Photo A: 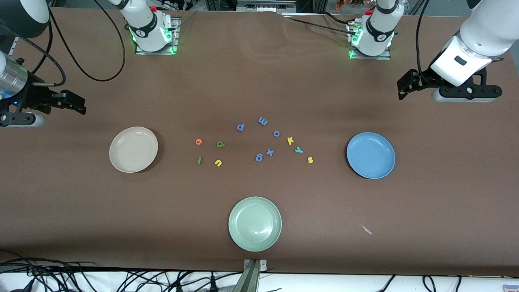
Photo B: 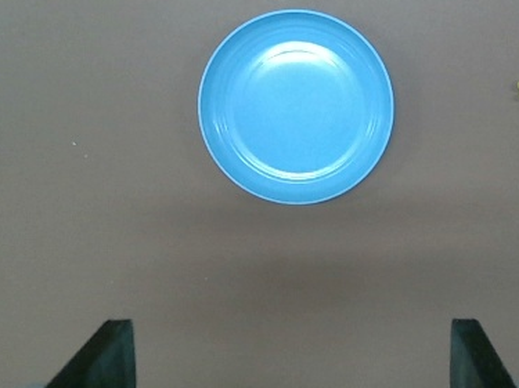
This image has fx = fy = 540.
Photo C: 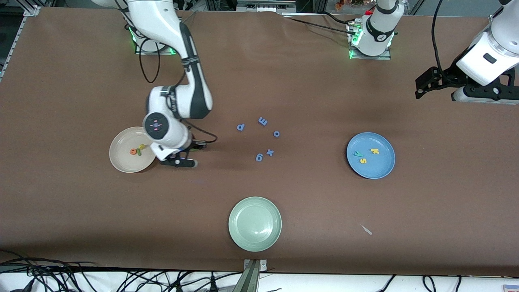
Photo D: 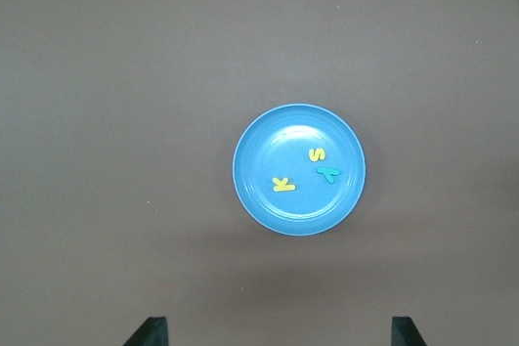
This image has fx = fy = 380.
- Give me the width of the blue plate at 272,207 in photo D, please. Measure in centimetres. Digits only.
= 19.9
